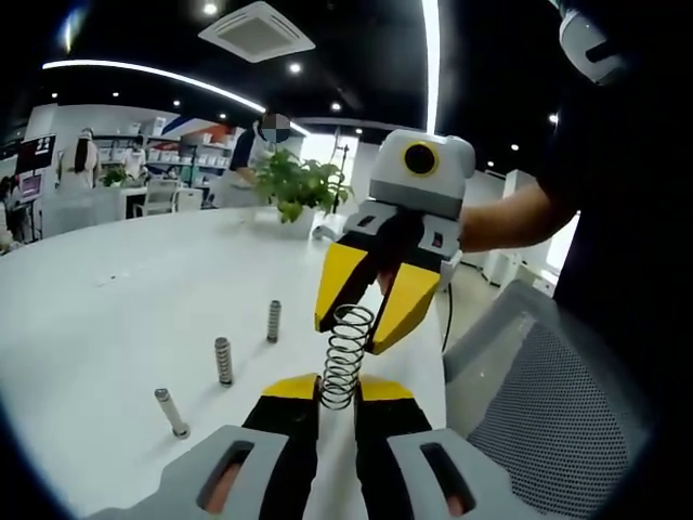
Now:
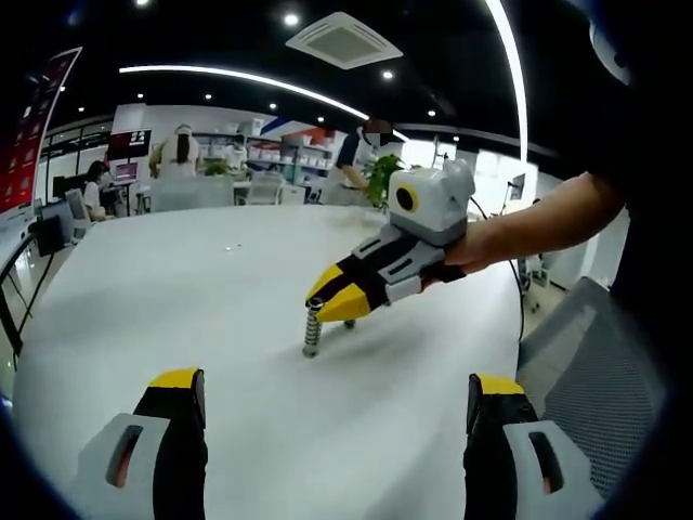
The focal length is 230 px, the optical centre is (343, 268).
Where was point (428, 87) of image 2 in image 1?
[335, 80]
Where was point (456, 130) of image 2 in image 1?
[359, 123]
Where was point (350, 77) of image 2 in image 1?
[256, 71]
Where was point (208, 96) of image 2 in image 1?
[115, 94]
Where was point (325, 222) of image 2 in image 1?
[212, 230]
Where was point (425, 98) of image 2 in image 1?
[330, 91]
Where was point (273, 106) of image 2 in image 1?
[177, 103]
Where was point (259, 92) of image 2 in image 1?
[165, 88]
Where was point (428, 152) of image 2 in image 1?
[327, 145]
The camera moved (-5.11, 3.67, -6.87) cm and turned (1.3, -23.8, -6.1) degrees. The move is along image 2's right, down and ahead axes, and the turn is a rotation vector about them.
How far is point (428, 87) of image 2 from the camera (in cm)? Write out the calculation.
Same point in image 1: (335, 80)
Lens distortion: too large to triangulate
Depth ≈ 282.8 cm
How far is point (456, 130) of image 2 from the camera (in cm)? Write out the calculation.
Same point in image 1: (359, 123)
Lens distortion: too large to triangulate
Depth ≈ 396.0 cm
